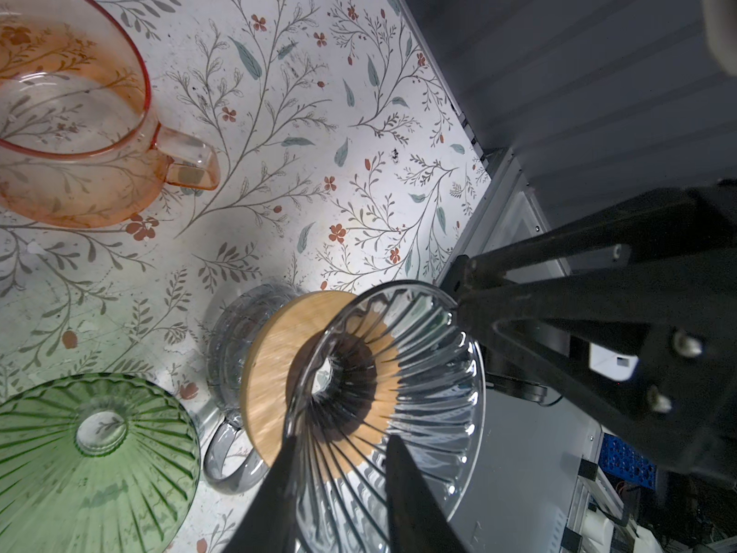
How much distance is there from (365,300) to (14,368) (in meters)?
0.212

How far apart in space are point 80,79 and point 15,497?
0.226m

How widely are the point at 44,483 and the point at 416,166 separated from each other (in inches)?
15.50

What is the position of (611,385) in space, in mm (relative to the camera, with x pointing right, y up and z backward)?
(83, -35, -115)

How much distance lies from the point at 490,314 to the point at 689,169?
0.486m

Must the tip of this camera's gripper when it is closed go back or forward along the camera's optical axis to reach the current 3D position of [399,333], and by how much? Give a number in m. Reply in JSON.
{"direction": "forward", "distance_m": 0.068}

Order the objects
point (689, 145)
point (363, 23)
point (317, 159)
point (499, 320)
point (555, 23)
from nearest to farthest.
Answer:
point (499, 320) < point (317, 159) < point (363, 23) < point (555, 23) < point (689, 145)

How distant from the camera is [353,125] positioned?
32.4cm

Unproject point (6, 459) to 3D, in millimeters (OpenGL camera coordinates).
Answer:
(-161, -76, -124)

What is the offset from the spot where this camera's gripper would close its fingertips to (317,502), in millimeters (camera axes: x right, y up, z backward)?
(-12, -37, -34)

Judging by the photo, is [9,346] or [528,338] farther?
[9,346]

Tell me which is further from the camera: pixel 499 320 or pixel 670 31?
pixel 670 31

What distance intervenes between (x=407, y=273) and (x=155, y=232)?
0.829ft

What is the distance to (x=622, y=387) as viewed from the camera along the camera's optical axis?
0.374ft

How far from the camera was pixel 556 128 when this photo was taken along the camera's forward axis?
0.468 meters

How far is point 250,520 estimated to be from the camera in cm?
6.2

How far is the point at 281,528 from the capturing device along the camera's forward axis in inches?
2.53

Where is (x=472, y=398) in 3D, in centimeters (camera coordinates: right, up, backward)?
(5.2, -5.8, -16.3)

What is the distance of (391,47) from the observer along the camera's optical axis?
361 millimetres

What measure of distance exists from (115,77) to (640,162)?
590 mm

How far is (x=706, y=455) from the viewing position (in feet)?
0.334

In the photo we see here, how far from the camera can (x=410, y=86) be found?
1.242 ft

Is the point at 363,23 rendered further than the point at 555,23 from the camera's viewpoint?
No

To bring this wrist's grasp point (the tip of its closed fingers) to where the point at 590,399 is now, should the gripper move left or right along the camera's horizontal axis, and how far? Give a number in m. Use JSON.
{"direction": "right", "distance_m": 0.086}

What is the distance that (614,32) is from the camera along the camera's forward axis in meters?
0.368

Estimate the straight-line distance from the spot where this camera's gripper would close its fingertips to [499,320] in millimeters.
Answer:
75

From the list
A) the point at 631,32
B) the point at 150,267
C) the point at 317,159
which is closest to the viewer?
the point at 150,267
